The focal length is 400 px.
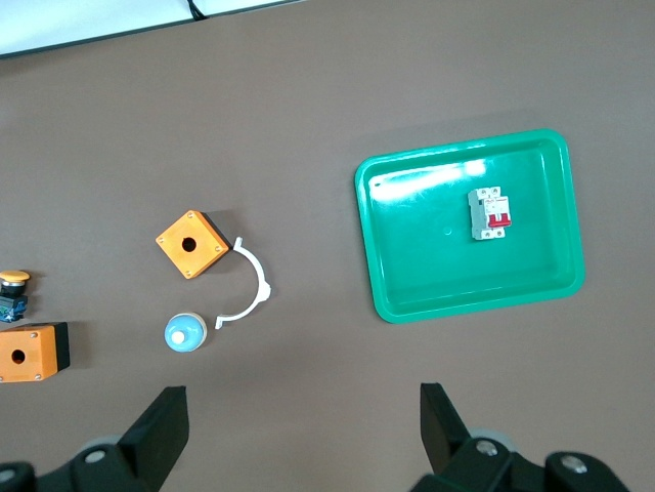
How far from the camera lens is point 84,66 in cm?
64.1

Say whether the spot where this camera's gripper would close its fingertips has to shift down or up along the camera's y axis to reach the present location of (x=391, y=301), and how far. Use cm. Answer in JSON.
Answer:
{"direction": "down", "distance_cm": 2.8}

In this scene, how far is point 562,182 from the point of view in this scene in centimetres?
61.7

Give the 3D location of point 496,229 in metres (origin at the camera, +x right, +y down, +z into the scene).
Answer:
(0.255, -0.028, 0.603)

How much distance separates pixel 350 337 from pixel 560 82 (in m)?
0.531

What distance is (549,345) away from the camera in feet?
2.119

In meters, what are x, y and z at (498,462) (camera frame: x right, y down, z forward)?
(0.042, 0.054, 0.098)

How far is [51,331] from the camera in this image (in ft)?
2.025

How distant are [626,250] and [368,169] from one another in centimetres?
44.0

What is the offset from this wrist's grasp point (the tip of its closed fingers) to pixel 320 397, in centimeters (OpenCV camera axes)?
(-0.5, 18.9, 49.3)

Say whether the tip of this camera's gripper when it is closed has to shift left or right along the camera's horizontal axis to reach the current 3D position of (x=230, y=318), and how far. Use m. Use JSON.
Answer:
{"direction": "left", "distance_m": 0.149}

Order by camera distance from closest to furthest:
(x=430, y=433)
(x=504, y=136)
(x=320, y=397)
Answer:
(x=430, y=433)
(x=504, y=136)
(x=320, y=397)

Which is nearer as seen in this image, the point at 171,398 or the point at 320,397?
the point at 171,398

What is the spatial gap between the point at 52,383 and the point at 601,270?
0.932 meters

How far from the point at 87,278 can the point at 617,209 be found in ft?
2.877

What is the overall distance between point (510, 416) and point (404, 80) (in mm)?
577

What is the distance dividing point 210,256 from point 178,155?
18.6 centimetres

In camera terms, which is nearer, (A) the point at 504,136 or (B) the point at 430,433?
(B) the point at 430,433

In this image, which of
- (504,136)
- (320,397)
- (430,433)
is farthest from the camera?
(320,397)

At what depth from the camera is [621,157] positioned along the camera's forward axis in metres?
0.631

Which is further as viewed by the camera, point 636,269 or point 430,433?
point 636,269

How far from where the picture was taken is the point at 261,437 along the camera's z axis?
2.171ft

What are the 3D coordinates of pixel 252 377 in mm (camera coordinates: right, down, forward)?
(-129, 216, 657)

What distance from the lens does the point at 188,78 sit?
2.095 ft

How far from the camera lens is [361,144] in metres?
0.638

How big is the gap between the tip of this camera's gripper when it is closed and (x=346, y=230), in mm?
490

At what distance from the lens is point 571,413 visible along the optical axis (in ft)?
2.132
